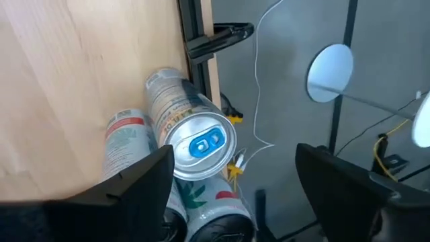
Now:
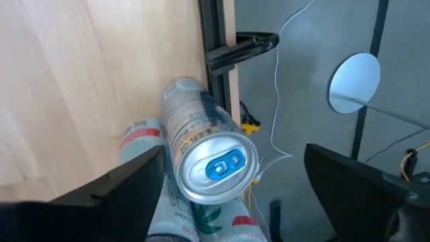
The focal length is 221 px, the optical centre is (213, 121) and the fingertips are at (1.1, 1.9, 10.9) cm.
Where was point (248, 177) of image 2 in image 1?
[228, 154]
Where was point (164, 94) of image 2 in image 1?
[147, 83]
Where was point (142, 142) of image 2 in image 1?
[127, 131]
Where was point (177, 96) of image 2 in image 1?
[159, 84]
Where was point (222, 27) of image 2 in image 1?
[200, 19]
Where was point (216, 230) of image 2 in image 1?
[201, 205]
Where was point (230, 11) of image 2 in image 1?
[206, 3]
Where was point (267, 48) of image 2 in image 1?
[243, 37]
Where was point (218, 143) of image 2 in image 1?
[199, 123]
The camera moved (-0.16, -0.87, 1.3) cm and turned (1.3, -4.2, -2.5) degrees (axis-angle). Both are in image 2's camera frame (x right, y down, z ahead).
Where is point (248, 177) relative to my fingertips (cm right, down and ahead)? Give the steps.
Match in image 1: (228, 154)
Lens distortion: small
Corrected for the turn = (228, 154) rotated by (-1.3, 4.2, 2.5) degrees = (243, 160)
Parallax in y = 160 - 177 = -17 px
Pixels from centre = 160 - 121 = 39 px
Depth = (focal length · move down - pixels from centre · move ahead) / parallax = (221 · (-0.87) - 39 · 1.3) / (-17) = (-192.27 - 50.7) / (-17) = -242.97 / (-17) = 14.3 cm
Right of the camera = (x - centre x) · depth / focal length = (248 - 213) · 14.3 / 221 = 2.3 cm
Down from the camera = (y - centre y) · depth / focal length = (177 - 121) · 14.3 / 221 = 3.6 cm
Offset = (right, down, depth) - fingertips = (2.3, 3.6, 14.3) - (1.1, 1.9, 10.9) = (1.2, 1.7, 3.4) cm
Between the fingers? no
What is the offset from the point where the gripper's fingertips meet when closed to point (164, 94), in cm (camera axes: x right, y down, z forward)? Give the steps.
Match in image 1: (147, 83)
Lens distortion: small
Corrected for the turn = (147, 83) rotated by (-1.3, 4.2, 2.5) degrees = (166, 86)
Parallax in y = 86 - 94 = -8 px, too small to triangulate
Depth by eye ≈ 23.4 cm
Right of the camera = (x - centre x) · depth / focal length = (164 - 213) · 23.4 / 221 = -5.2 cm
Down from the camera = (y - centre y) · depth / focal length = (94 - 121) · 23.4 / 221 = -2.9 cm
Offset = (right, down, depth) - fingertips = (-5.2, -2.9, 23.4) - (1.1, 1.9, 10.9) = (-6.3, -4.8, 12.5) cm
Between the fingers? no
